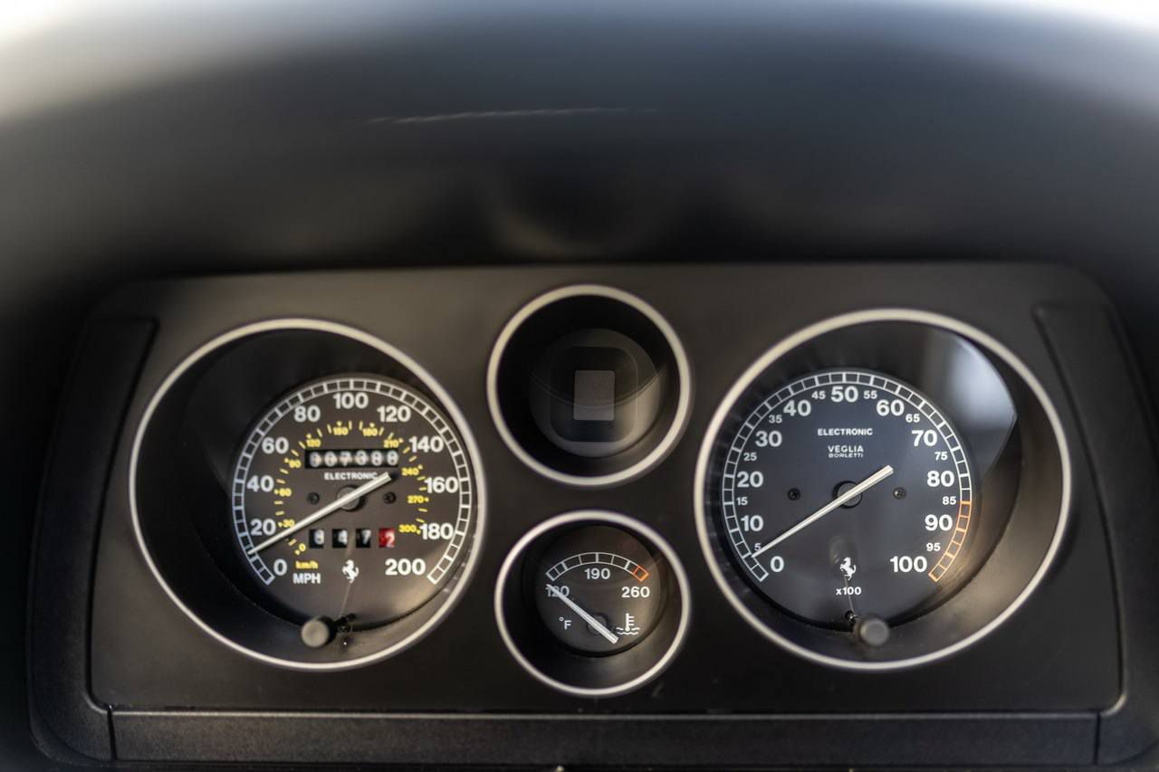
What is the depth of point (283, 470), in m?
0.30
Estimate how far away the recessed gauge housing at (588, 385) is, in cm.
28.3
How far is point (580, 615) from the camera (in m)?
0.29
